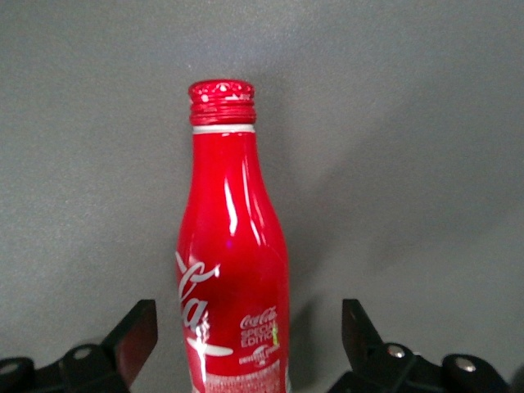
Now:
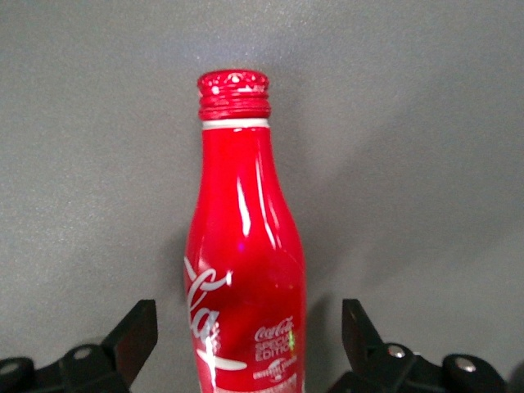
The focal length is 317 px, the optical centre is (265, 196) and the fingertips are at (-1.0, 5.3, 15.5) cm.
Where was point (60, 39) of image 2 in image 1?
[59, 48]
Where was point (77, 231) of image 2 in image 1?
[73, 228]
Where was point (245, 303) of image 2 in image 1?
[232, 294]
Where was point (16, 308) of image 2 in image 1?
[14, 302]
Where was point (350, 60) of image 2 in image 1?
[332, 70]
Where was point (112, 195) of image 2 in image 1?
[107, 194]
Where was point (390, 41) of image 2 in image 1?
[368, 52]
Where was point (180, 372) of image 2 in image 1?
[172, 363]
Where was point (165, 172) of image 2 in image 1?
[158, 173]
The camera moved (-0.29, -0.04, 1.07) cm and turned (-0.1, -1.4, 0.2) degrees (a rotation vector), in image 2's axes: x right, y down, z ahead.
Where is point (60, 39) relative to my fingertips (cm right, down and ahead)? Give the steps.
Same point in image 1: (59, 48)
Lens distortion: small
Without the rotation = (59, 48) rotated by (0.1, 1.4, -0.2) degrees = (69, 50)
Shift in y = 50 - 39 = 11 px
Pixels from centre = 50 - 196 = -146 px
Depth = (focal length * move down - pixels from centre * move ahead) / shift = (317 * (-0.04) - (-146) * 1.07) / 11 = (-12.68 - (-156.22)) / 11 = 143.54 / 11 = 13.0 cm
Right of the camera = (x - centre x) * depth / focal length = (60 - 265) * 13.0 / 317 = -8.4 cm
Down from the camera = (y - centre y) * depth / focal length = (39 - 196) * 13.0 / 317 = -6.4 cm
Offset = (right, down, depth) - fingertips = (-8.4, -6.4, 13.0) - (-1.0, 5.3, 15.5) = (-7.4, -11.7, -2.5) cm
Between the fingers? no
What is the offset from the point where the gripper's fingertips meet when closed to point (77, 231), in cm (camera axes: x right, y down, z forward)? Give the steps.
Same point in image 1: (73, 228)
Lens distortion: small
Without the rotation = (73, 228) rotated by (0.1, 1.4, -0.2) degrees = (84, 228)
Shift in x = 84 - 77 = 7 px, too small to triangulate
Depth by eye: about 15.4 cm
Right of the camera: about -9.3 cm
Down from the camera: about 1.7 cm
Offset = (right, down, depth) - fingertips = (-9.3, 1.7, 15.4) - (-1.0, 5.3, 15.5) = (-8.3, -3.6, -0.1) cm
Between the fingers? no
